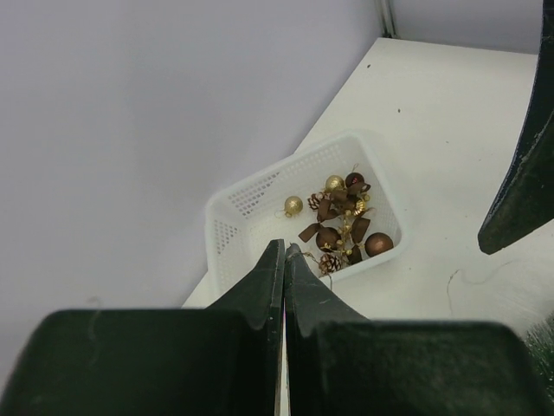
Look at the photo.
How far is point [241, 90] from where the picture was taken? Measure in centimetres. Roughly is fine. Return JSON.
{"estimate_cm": 65}

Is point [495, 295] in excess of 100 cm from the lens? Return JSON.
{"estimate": false}

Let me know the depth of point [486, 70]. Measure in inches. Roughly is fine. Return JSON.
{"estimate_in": 27}

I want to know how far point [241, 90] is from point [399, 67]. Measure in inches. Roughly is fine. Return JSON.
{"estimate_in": 15}

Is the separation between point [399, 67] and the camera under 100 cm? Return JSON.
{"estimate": true}

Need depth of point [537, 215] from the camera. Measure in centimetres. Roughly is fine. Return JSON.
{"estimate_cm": 17}

